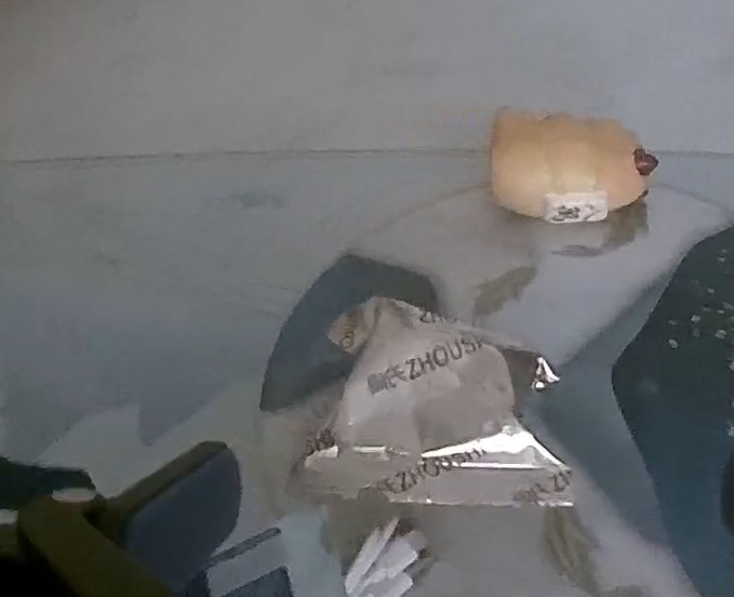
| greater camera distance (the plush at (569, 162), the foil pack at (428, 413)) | the plush |
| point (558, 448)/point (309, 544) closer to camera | point (309, 544) |
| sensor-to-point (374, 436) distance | 258mm |
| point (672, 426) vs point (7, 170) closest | point (672, 426) |
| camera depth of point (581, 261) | 351mm |
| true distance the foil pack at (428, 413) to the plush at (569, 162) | 144mm |
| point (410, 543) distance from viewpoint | 258mm |
